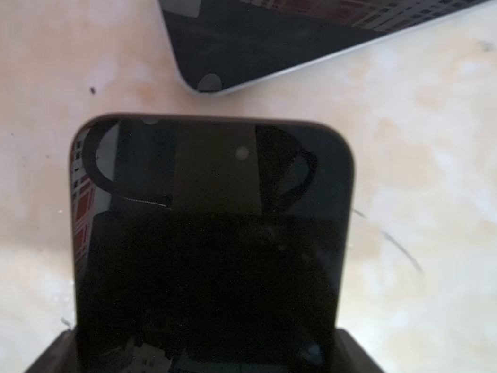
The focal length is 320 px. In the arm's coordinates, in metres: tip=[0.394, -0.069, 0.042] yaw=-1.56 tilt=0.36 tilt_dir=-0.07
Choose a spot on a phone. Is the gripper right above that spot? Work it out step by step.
Phone: pixel (166, 350)
Where the gripper would land: (197, 294)
Offset right in the image ~ -0.009 m
Offset up in the image ~ 0.005 m (measured in the arm's xy plane; from this camera angle, the point appears below the landing spot)
Image right, in the arm's axes = (cos(yaw), sin(yaw)) = (cos(-1.56), sin(-1.56)) = (0.011, -1.000)
Image up, in the arm's axes = (-sin(yaw), cos(yaw)) = (1.000, 0.011)
Move = offset right * image right + offset up * image up = -0.009 * (0.011, -1.000) + 0.005 * (1.000, 0.011) = (0.005, 0.009) m
Goal = tip + move = (0.394, -0.069) + (0.005, 0.009) = (0.399, -0.060) m
Length of the move = sqrt(0.005**2 + 0.009**2) = 0.010 m
Lined up (within 0.02 m)? 0.010 < 0.02, so yes
